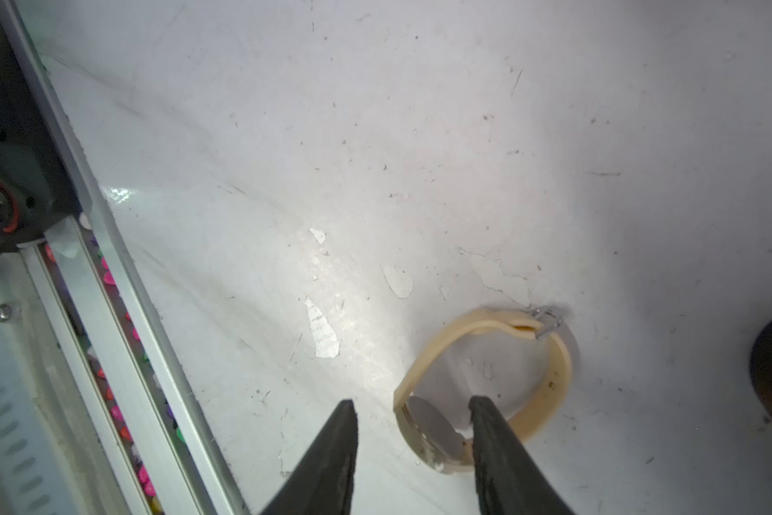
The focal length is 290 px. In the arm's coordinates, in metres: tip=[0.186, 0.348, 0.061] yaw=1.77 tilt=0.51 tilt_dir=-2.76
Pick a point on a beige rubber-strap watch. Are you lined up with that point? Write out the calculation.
Beige rubber-strap watch: pixel (449, 457)
Going straight down, the gripper lands at: (418, 385)
Gap right in the image ≈ 0.012 m
Gap up in the image ≈ -0.023 m
Image right, in the arm's axes = (cos(yaw), sin(yaw)) = (cos(1.77), sin(1.77)) = (-0.198, 0.980)
Image up, in the arm's axes = (-sin(yaw), cos(yaw)) = (-0.980, -0.198)
Move = gap right · image right + gap up · image up = 0.012 · (-0.198, 0.980) + (-0.023) · (-0.980, -0.198) = (0.020, 0.016) m
New position = tip + move = (0.186, 0.348) + (0.020, 0.016) = (0.206, 0.364) m
Distance to move = √(0.020² + 0.016²) = 0.026 m
Lined up (within 0.02 m)? 0.026 ≥ 0.02, so no
